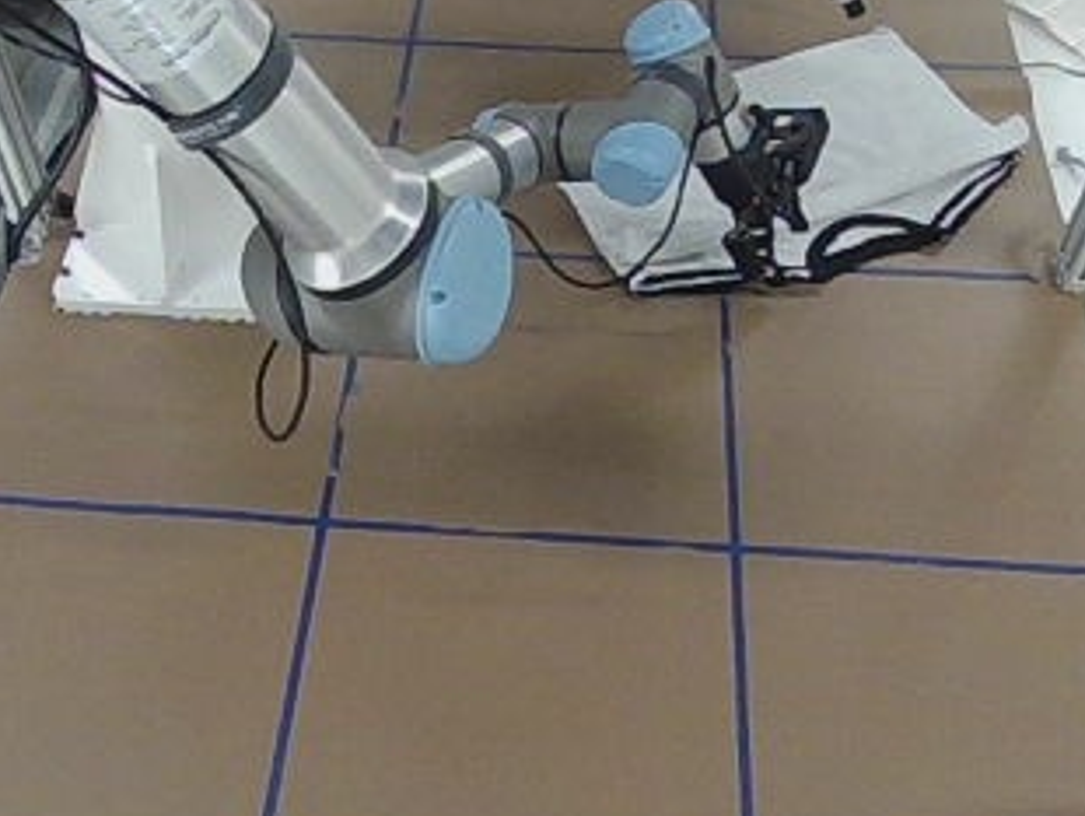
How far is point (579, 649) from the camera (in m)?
1.172
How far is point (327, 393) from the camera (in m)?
1.349
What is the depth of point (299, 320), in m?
0.942
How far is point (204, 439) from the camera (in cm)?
131.2
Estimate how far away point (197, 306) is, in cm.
140.4
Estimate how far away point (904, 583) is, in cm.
121.9
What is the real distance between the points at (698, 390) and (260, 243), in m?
0.556
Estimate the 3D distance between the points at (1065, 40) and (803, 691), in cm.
126.7
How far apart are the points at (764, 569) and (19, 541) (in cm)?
71.3
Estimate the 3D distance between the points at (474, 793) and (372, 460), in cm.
37.8
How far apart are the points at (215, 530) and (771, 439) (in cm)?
56.5
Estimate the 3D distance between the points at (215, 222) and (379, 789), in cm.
69.0
